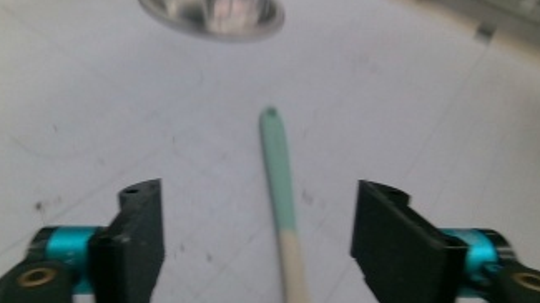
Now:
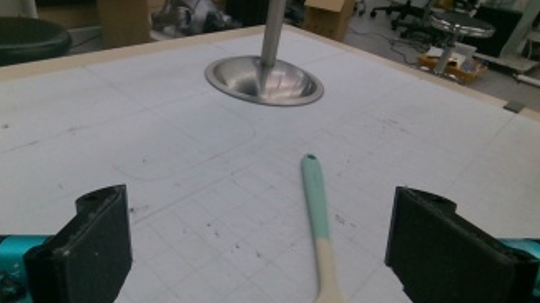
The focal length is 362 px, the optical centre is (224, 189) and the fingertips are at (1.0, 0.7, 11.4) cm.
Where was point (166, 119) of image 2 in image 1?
[86, 62]
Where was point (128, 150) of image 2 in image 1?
[32, 112]
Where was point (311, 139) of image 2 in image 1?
[271, 85]
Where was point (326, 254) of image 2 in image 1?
[292, 252]
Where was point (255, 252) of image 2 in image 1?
[204, 254]
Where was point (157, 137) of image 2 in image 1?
[72, 90]
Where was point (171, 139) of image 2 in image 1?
[93, 92]
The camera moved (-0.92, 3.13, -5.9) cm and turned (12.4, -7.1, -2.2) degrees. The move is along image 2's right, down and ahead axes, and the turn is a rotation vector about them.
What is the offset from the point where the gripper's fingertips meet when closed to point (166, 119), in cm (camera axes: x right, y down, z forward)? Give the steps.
Match in image 1: (86, 62)
Lens distortion: small
Without the rotation = (86, 62) rotated by (-12.4, 7.1, 2.2) degrees = (144, 144)
Shift in y = 144 - 119 = 25 px
Pixels from centre = 144 - 189 = -45 px
Depth = (focal length * move down - pixels from centre * move ahead) / shift = (362 * 3.13 - (-45) * (-5.9)) / 25 = (1133.06 - 265.5) / 25 = 867.56 / 25 = 34.7 cm
Right of the camera = (x - centre x) * depth / focal length = (166 - 224) * 34.7 / 362 = -5.6 cm
Down from the camera = (y - centre y) * depth / focal length = (119 - 189) * 34.7 / 362 = -6.7 cm
From the fingertips = (right, down, depth) - fingertips = (-5.6, -6.7, 34.7) - (1.0, 0.7, 11.4) = (-6.6, -7.4, 23.3) cm
If I closed now, would that point be between the fingertips? no
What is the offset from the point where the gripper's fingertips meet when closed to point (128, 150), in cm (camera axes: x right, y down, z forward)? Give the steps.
Match in image 1: (32, 112)
Lens distortion: small
Without the rotation = (32, 112) rotated by (-12.4, 7.1, 2.2) degrees = (91, 188)
Shift in y = 188 - 150 = 38 px
Pixels from centre = 188 - 189 = -1 px
Depth = (focal length * move down - pixels from centre * move ahead) / shift = (362 * 3.13 - (-1) * (-5.9)) / 38 = (1133.06 - 5.9) / 38 = 1127.16 / 38 = 29.7 cm
Right of the camera = (x - centre x) * depth / focal length = (128 - 224) * 29.7 / 362 = -7.9 cm
Down from the camera = (y - centre y) * depth / focal length = (150 - 189) * 29.7 / 362 = -3.2 cm
From the fingertips = (right, down, depth) - fingertips = (-7.9, -3.2, 29.7) - (1.0, 0.7, 11.4) = (-8.9, -3.9, 18.3) cm
If I closed now, would that point be between the fingertips? no
